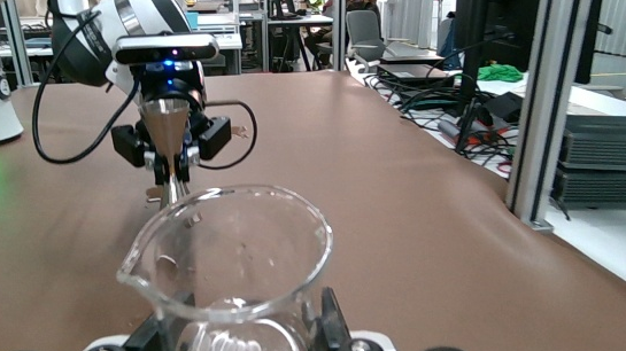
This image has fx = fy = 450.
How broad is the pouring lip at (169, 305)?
5.4 cm
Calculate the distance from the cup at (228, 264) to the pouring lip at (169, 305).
3.5 cm
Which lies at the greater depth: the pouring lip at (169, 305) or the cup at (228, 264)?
The cup
